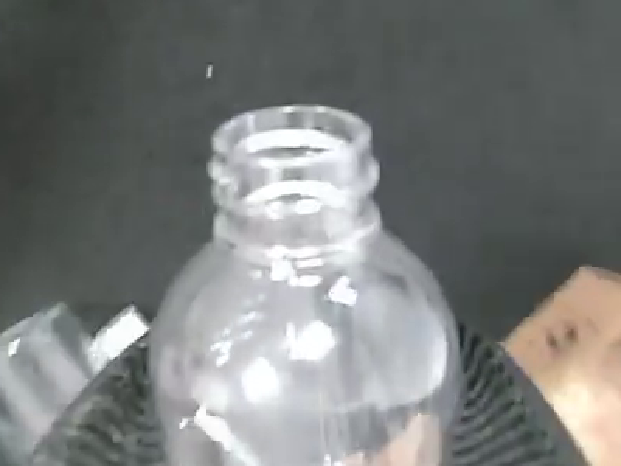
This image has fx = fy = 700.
Question: Distance of point (55, 114) relative to point (485, 170) (cm)?
Answer: 16.0 centimetres

Question: Please tell me the depth of point (567, 185) as seen from the camera. (in cm)
Answer: 27.6 centimetres

Question: what depth is point (55, 114) at
(in cm)
Answer: 25.3 centimetres

Question: Need depth of point (382, 427) from the camera. (in cm)
Answer: 9.6 centimetres

